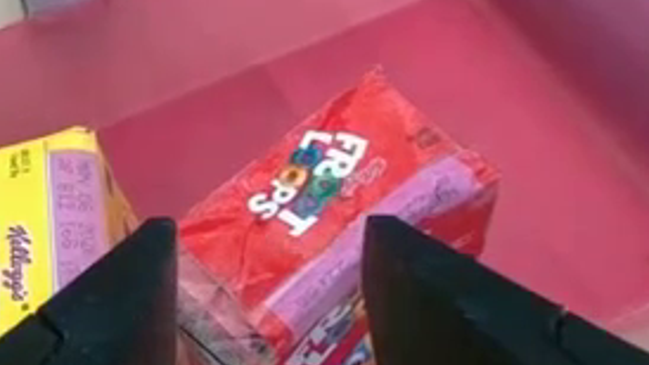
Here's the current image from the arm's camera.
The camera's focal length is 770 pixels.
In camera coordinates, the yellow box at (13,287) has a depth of 15.1 centimetres.
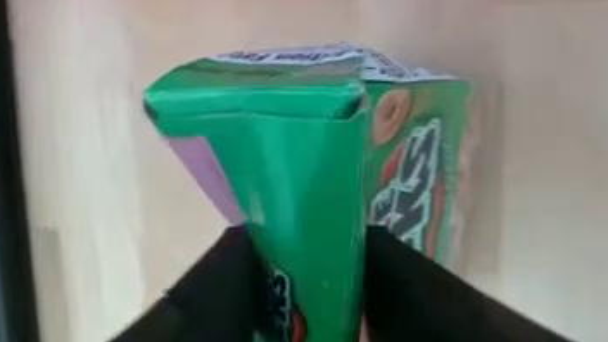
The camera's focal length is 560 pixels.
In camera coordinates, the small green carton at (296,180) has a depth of 8.1 centimetres.
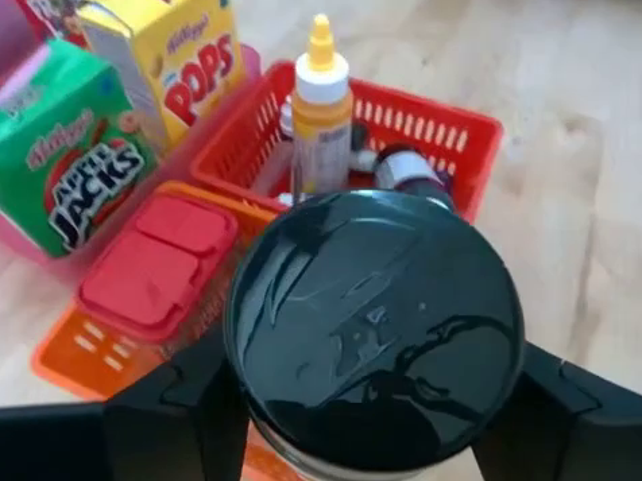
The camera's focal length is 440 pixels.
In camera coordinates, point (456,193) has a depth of 26.9 centimetres.
